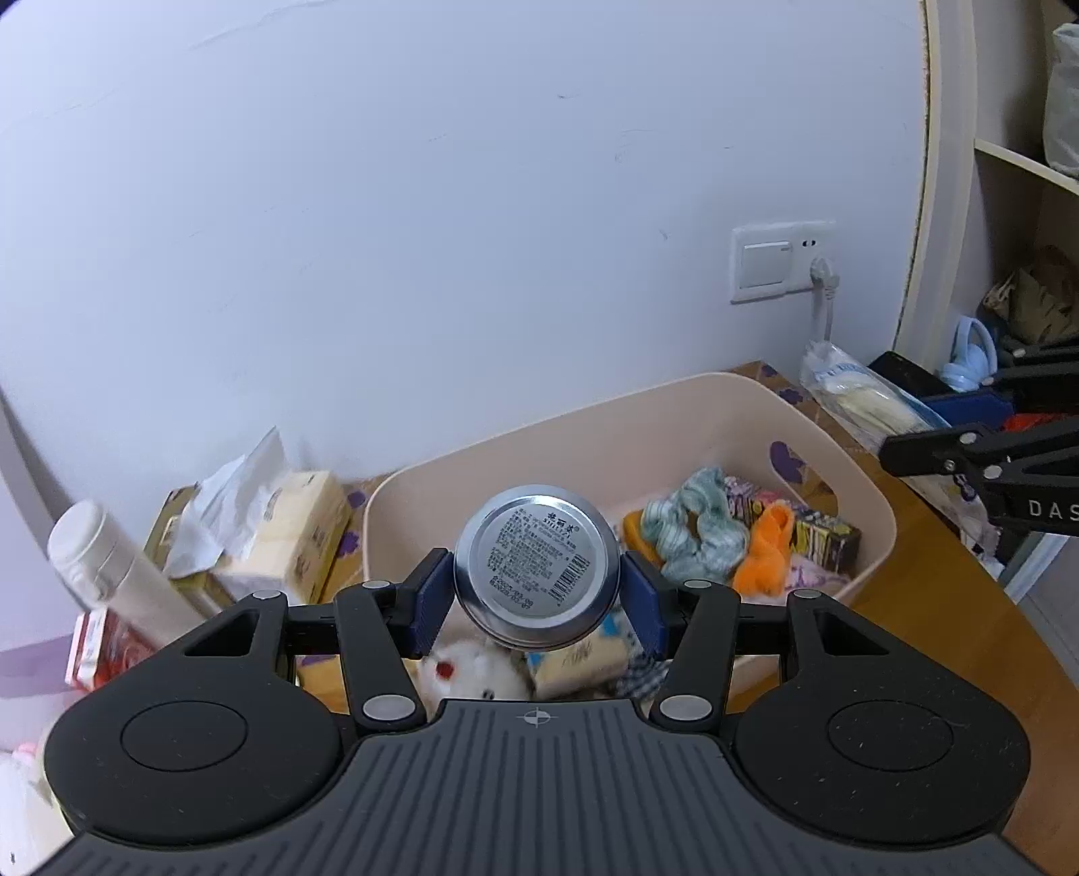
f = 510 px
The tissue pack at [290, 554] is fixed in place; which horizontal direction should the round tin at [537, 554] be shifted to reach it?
left
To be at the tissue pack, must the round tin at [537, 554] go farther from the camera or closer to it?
farther
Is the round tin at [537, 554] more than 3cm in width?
Yes
